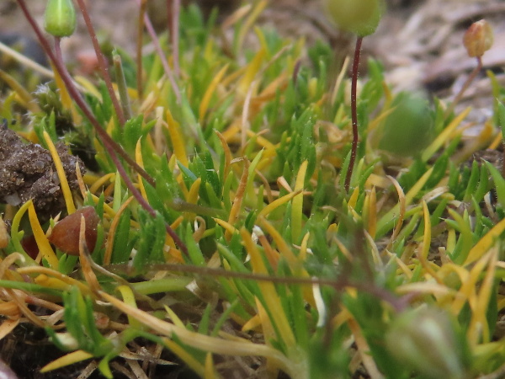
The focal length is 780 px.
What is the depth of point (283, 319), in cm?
3.6
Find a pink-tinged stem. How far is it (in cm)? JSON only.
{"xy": [353, 113], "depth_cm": 4.2}
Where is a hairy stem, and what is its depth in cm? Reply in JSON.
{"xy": [271, 279], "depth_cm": 3.4}
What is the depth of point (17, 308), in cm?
3.9
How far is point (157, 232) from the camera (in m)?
0.037
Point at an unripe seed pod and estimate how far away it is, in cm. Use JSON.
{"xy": [478, 38], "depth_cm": 4.6}
